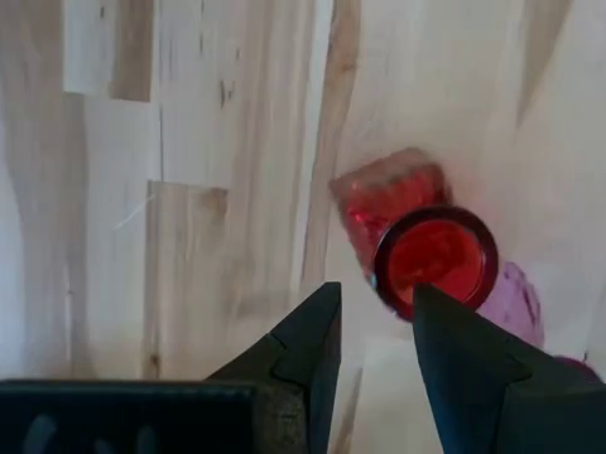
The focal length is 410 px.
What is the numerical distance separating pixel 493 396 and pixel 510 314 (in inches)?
7.59

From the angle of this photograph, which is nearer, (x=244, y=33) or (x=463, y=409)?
(x=463, y=409)

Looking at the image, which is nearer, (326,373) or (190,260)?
(326,373)

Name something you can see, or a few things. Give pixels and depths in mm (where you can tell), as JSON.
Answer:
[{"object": "red vase", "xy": [417, 233]}, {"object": "pink vase", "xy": [519, 305], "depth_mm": 227}]

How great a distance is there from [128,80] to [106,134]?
31 mm

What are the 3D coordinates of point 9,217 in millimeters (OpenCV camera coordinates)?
(-160, -5, 240)

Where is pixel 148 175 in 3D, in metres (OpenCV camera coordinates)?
(-0.082, -0.027, 0.228)

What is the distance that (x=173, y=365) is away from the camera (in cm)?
25.1

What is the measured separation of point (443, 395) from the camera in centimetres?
8.1

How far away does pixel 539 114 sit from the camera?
0.670 ft

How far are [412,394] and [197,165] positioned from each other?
0.602 ft

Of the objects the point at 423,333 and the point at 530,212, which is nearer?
the point at 423,333

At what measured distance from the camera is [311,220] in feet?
0.742

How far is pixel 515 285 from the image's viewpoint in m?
0.224

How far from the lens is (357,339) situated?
0.239 m

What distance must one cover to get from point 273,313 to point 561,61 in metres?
0.207

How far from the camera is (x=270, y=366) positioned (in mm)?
63

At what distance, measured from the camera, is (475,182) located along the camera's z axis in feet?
0.703
